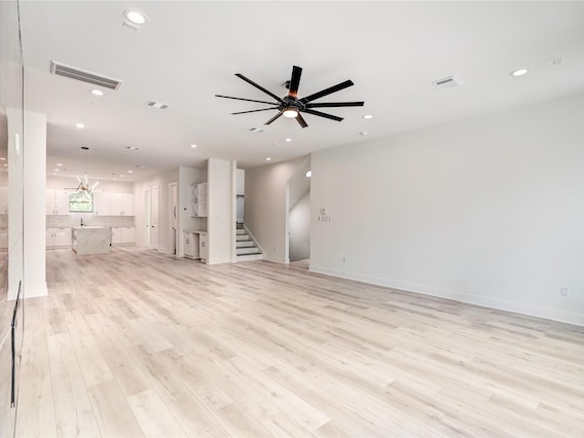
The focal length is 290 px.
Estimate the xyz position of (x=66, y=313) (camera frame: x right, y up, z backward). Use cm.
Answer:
(-305, -128, -411)

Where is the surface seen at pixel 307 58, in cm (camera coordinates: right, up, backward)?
(17, 162, -296)

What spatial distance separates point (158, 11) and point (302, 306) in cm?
375

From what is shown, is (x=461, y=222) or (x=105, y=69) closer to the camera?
(x=105, y=69)

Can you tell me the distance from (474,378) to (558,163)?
326 centimetres

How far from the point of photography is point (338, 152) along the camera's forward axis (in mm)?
6708

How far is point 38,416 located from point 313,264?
5744mm

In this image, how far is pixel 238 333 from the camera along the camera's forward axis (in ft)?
11.0

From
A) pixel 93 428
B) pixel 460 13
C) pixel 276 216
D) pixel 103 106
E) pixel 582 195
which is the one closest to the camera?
pixel 93 428

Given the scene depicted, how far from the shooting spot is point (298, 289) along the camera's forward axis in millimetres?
5405

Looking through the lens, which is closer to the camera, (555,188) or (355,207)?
(555,188)

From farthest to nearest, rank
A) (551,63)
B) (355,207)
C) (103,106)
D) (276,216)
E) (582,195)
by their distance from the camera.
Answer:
(276,216), (355,207), (103,106), (582,195), (551,63)

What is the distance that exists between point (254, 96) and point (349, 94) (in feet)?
4.05

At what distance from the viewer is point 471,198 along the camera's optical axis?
4620mm

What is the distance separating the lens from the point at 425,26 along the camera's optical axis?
2.44 metres

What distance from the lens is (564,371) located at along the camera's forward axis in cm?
251

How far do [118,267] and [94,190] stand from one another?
24.2ft

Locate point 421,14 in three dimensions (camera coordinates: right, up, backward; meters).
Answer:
(1.04, 1.63, -2.31)

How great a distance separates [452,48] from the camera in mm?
2750

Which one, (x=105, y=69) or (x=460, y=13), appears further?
(x=105, y=69)

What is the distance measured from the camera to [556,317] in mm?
3792

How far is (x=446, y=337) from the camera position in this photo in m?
3.23

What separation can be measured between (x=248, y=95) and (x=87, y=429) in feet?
11.8
